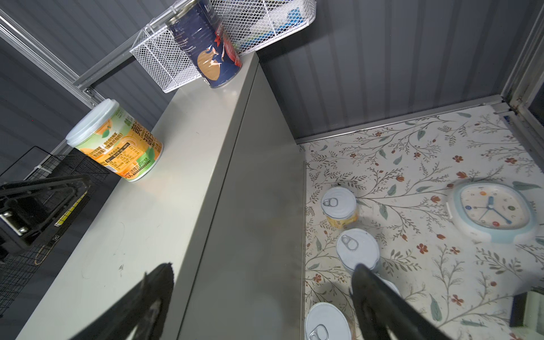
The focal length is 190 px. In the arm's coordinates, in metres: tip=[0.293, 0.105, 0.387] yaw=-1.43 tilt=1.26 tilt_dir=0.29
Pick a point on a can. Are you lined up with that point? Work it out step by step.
Can: pixel (195, 26)
Going straight down, the gripper lands at: (348, 331)
Error right in the picture ≈ -0.068 m
Error up in the picture ≈ 0.299 m
Picture right, in the arm's axes = (cos(yaw), sin(yaw)) = (cos(-1.43), sin(-1.43)) = (0.140, -0.990)
Picture up, in the arm's axes = (-sin(yaw), cos(yaw)) = (0.990, 0.140)
Move = error right × picture right + error up × picture up = -0.068 × (0.140, -0.990) + 0.299 × (0.990, 0.140) = (0.286, 0.109) m
Target = tip + move = (0.293, 0.105) + (0.286, 0.109) = (0.579, 0.214) m
Length of the move = √(0.286² + 0.109²) = 0.306 m
Lined up (within 0.02 m)? 0.306 ≥ 0.02, so no
